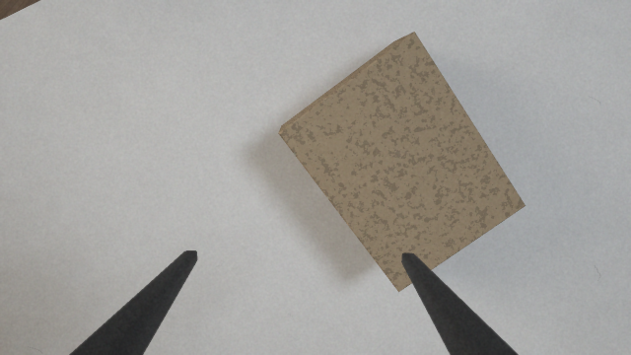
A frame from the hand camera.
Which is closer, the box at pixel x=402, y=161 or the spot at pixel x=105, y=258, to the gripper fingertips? box
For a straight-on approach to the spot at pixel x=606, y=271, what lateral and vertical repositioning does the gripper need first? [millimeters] right by 209 / down by 72
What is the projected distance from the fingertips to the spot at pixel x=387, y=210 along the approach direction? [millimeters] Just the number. 86
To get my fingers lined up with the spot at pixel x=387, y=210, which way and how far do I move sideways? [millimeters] right by 46
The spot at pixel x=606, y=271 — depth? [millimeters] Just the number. 282
